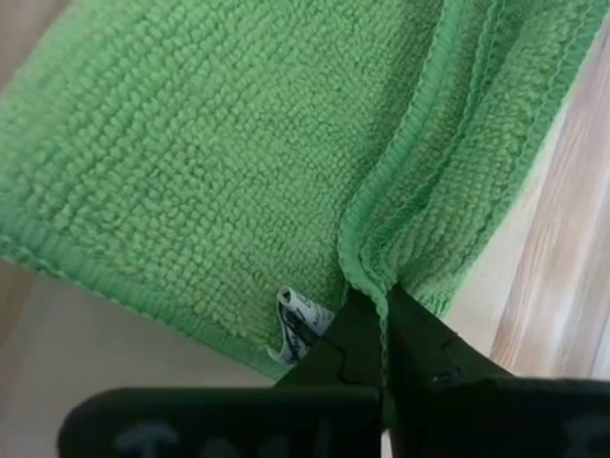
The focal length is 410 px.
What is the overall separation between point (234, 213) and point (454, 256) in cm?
5.6

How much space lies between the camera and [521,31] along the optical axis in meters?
0.106

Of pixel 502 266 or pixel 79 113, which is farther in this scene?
pixel 502 266

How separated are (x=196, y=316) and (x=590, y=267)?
15.7 cm

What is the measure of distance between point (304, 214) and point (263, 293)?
0.066 ft

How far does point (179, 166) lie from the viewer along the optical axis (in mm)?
78

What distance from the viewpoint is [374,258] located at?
103mm

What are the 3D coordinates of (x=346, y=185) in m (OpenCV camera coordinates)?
(0.010, -0.011, 0.102)

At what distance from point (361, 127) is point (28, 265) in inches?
2.91

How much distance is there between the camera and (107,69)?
0.223ft

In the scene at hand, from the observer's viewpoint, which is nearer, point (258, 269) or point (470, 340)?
point (258, 269)

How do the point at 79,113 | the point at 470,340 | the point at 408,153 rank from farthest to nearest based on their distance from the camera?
the point at 470,340 → the point at 408,153 → the point at 79,113

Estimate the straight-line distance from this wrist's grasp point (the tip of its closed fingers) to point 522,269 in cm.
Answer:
6.7

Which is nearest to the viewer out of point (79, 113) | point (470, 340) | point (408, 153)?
point (79, 113)

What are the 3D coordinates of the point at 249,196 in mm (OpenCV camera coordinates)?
(-11, -7, 88)

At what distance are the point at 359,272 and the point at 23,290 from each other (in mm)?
68

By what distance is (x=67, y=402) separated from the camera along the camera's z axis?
8.2cm

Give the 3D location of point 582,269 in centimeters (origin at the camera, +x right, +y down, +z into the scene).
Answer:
(11.1, 1.6, 15.7)

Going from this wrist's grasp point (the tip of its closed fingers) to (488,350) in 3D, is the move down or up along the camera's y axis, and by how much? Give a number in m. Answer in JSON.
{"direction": "down", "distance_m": 0.023}

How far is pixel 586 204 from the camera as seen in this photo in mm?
152

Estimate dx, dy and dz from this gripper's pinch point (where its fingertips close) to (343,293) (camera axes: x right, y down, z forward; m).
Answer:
(-0.008, -0.003, -0.006)

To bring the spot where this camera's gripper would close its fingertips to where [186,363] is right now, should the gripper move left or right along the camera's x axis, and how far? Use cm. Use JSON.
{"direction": "left", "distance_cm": 4.3}

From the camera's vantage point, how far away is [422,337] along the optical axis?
7.4 cm

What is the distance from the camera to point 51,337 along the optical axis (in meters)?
0.079

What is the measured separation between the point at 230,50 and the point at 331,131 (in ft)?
0.095

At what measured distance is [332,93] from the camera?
97 mm

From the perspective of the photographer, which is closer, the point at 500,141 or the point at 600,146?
the point at 500,141
